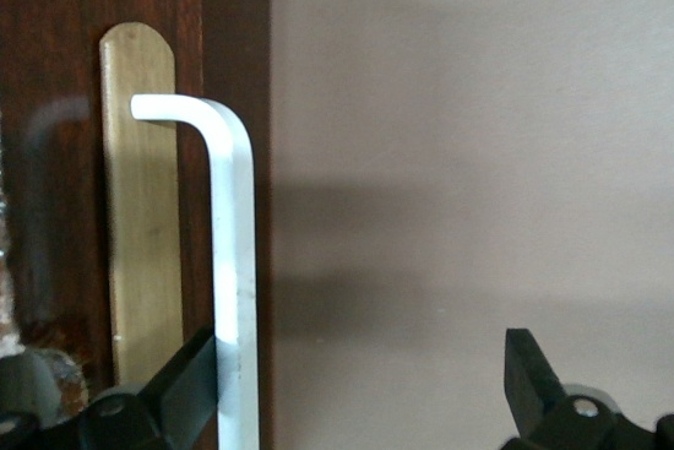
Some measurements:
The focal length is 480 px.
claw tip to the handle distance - 9.0 centimetres
